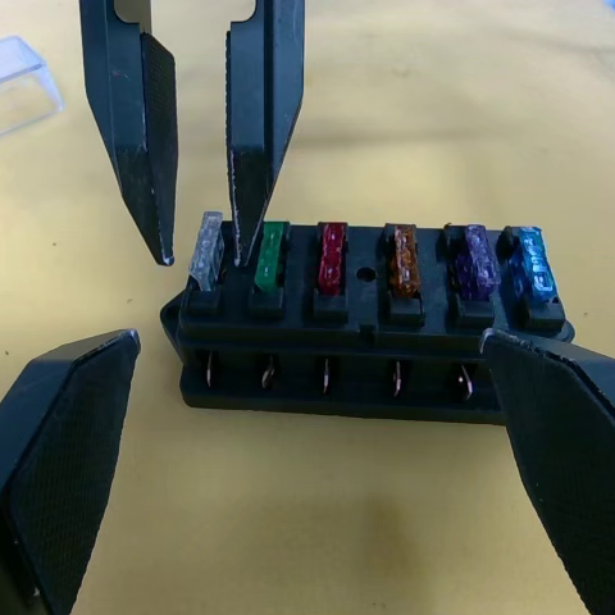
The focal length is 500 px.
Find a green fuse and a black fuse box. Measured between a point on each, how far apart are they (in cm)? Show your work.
Green fuse: pixel (267, 272), depth ≈ 12.6 cm
Black fuse box: pixel (295, 349), depth ≈ 12.4 cm
Gap in the image plane ≈ 2.0 cm
Depth gap = 12.6 - 12.4 = 0.2 cm
Distance = √(gap in the image plane² + depth gap²) = √(2.0² + 0.2²) = 2.0 cm
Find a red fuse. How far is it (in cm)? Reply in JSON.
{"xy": [329, 281], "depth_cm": 12.3}
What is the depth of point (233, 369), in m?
0.14
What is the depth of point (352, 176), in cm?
18.7
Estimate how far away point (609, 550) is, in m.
0.07
